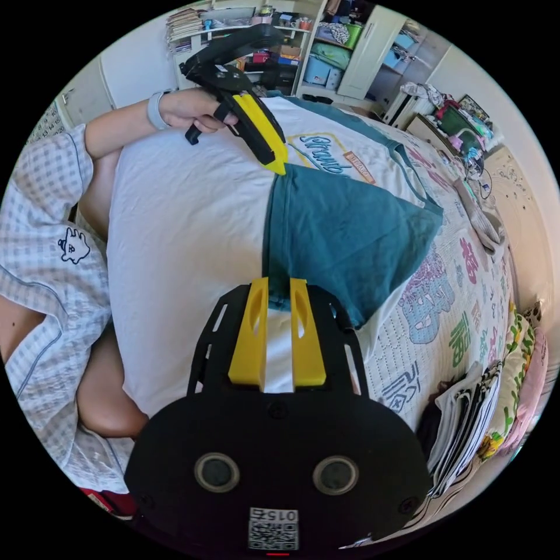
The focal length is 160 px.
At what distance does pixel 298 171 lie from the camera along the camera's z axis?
0.17 meters

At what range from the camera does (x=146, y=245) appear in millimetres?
136

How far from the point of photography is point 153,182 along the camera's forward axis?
0.483 ft

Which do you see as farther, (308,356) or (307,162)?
(307,162)

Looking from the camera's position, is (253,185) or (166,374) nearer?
(166,374)

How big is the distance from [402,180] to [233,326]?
324 mm

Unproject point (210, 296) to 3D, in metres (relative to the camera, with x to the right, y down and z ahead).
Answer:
(-0.062, 0.011, 0.136)

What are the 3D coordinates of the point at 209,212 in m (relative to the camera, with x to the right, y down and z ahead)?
(-0.073, -0.074, 0.151)

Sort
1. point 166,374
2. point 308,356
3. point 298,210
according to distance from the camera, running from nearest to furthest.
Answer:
point 308,356 < point 166,374 < point 298,210

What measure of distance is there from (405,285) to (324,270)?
0.347 feet

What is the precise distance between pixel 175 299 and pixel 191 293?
0.02m

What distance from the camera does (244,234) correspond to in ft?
0.50

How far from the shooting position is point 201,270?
13.9 centimetres

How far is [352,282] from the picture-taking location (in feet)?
0.51

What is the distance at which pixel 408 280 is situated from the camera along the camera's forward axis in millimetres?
161

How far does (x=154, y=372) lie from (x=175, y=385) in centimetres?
2.6

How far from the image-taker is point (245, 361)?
64 millimetres

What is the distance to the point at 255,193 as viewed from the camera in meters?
0.16

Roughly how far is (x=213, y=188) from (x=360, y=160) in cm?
22.3

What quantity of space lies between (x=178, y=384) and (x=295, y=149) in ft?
1.03

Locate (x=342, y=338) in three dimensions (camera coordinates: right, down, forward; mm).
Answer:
(30, 26, 73)

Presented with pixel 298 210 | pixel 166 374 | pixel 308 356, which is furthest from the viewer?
pixel 298 210

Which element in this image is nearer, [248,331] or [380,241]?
[248,331]
